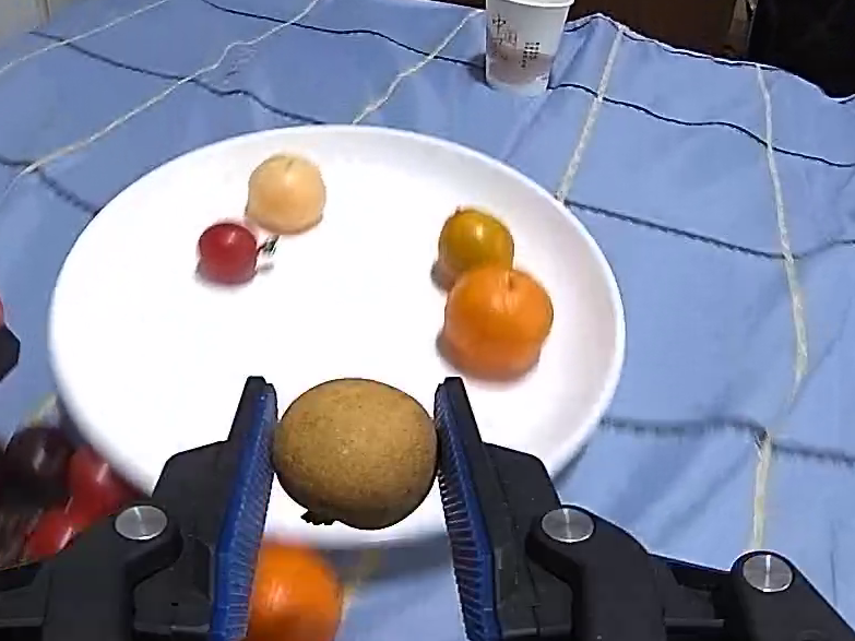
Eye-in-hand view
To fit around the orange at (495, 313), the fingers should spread 45 mm.
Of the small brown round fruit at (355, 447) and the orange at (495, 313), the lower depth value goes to the small brown round fruit.
